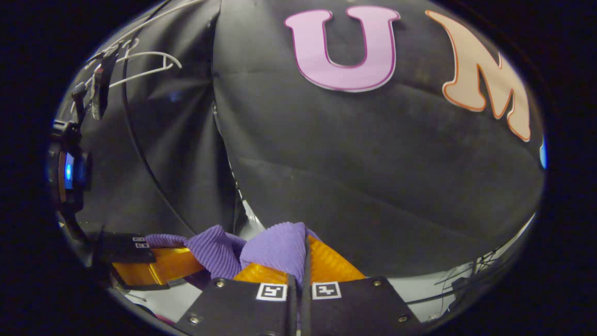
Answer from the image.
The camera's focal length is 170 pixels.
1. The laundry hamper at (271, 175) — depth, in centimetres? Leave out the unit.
no laundry hamper visible
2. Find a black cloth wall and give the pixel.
(354, 151)
